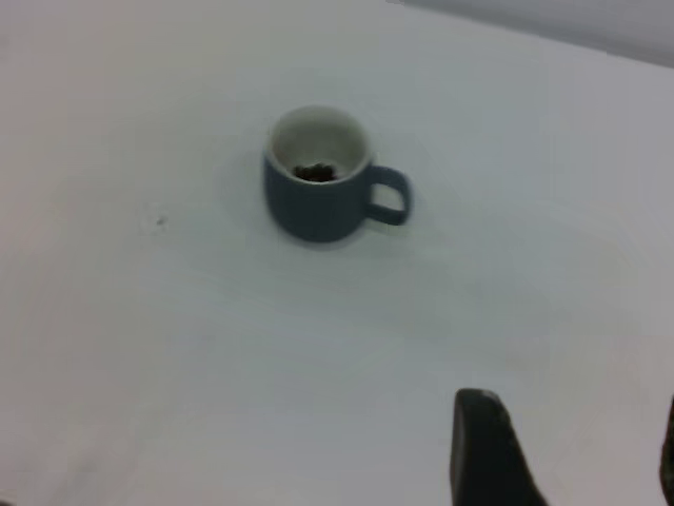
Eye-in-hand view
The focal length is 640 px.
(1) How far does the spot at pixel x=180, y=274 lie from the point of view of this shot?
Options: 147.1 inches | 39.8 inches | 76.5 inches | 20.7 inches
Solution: 20.7 inches
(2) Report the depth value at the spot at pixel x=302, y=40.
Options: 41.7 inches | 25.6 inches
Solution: 25.6 inches
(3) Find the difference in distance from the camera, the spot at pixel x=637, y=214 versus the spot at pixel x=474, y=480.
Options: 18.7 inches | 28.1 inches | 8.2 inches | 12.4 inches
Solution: 18.7 inches
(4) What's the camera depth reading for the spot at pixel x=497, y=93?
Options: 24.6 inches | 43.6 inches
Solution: 24.6 inches
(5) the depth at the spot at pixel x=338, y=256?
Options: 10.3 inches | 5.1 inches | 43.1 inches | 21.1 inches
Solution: 21.1 inches
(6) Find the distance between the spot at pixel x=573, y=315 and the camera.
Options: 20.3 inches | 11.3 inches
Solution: 20.3 inches
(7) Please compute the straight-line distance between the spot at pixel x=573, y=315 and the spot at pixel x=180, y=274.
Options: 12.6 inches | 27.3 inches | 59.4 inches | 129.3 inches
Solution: 12.6 inches
